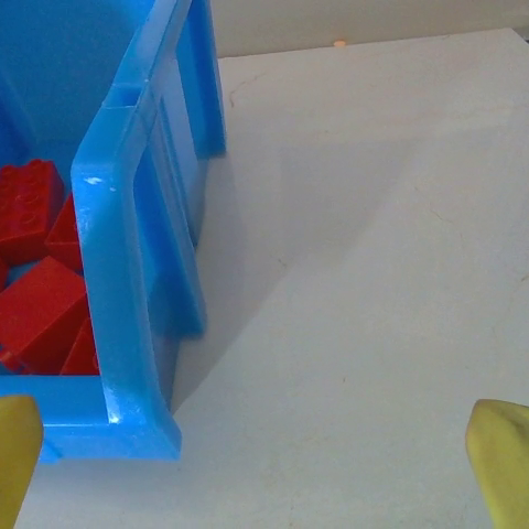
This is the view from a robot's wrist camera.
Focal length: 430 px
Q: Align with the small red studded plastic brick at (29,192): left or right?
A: left
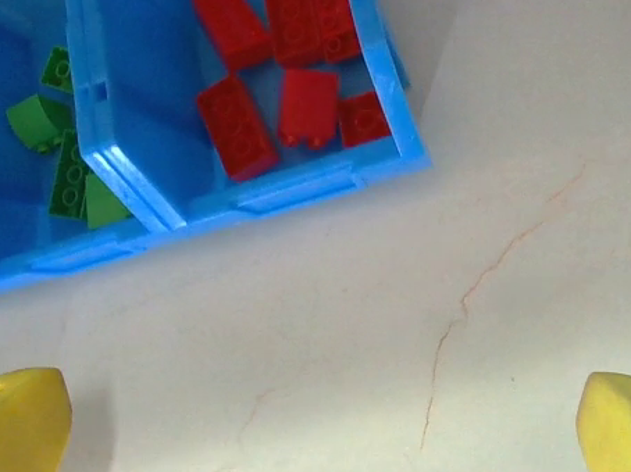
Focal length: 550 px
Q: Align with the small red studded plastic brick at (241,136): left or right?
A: left
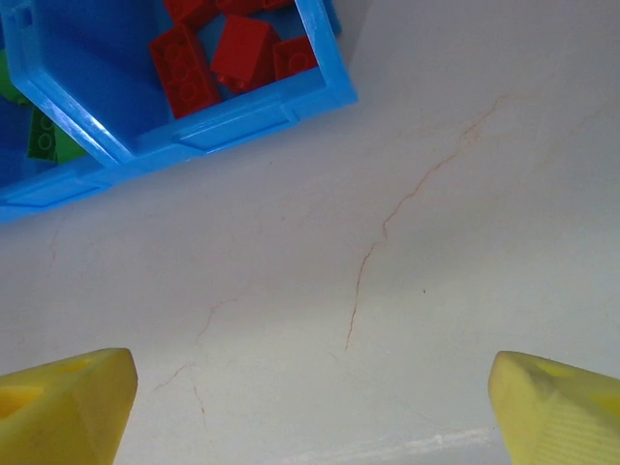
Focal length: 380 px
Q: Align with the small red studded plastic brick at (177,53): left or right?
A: left
